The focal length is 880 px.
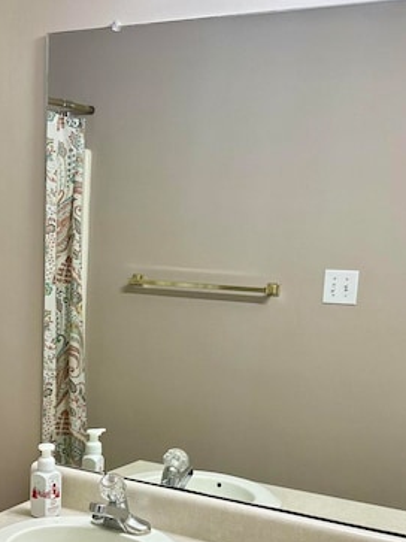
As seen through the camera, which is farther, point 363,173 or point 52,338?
point 52,338

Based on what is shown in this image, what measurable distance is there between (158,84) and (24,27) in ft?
1.35

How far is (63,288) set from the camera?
2.16 meters

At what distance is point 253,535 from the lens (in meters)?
1.87

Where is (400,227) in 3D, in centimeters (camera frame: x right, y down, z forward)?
(38, -8, 180)

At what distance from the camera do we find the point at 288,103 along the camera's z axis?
1.91 metres

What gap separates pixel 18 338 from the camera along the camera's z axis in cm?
225

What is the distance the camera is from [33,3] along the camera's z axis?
219cm

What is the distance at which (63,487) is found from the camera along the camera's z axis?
6.94ft

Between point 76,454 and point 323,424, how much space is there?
0.65 m

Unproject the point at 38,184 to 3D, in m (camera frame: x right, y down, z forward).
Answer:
(-0.41, -0.21, 2.20)

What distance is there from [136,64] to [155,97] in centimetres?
9

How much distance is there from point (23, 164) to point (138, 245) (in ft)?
1.29

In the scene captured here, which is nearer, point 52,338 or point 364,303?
point 364,303

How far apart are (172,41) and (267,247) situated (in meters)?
0.51

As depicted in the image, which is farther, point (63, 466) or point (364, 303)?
point (63, 466)

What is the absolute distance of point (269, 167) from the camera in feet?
6.31

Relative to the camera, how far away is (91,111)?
6.98 ft

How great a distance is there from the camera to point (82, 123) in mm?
2135

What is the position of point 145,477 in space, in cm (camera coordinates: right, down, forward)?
(-13, 49, 204)

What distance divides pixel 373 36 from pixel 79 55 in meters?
0.69
